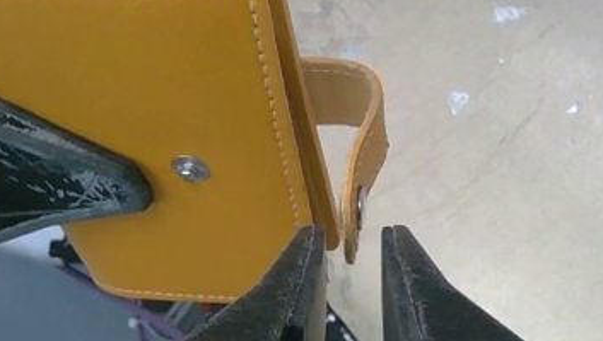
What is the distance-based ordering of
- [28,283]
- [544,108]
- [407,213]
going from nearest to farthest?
[544,108]
[407,213]
[28,283]

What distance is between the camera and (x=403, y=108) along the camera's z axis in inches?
21.68

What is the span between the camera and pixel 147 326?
681mm

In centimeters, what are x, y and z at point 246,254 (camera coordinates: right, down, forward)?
(-1.3, 2.1, 18.6)

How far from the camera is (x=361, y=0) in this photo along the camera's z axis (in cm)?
59.3

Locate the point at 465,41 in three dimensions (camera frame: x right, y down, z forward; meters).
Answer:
(0.119, -0.093, 0.527)

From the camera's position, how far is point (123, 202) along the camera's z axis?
175 mm

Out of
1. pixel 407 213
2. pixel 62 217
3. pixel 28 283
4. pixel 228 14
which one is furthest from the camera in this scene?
pixel 28 283

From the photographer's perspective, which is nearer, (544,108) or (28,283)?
(544,108)

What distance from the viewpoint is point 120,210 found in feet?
0.581

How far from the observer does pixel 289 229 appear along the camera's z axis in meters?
0.177

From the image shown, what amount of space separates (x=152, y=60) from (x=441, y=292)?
0.078 metres

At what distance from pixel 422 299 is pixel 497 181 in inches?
16.14

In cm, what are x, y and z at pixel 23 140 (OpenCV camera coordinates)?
(-6.1, -0.7, 16.7)

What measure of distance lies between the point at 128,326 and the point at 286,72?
588mm

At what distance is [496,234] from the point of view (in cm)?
48.9

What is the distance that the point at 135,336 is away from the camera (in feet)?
2.246

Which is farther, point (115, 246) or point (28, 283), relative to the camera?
point (28, 283)

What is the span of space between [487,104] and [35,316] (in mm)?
528

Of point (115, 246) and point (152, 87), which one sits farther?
point (115, 246)

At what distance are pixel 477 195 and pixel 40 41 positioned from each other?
15.40 inches

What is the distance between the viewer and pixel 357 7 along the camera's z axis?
1.953 ft

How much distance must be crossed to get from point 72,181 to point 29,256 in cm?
68.6
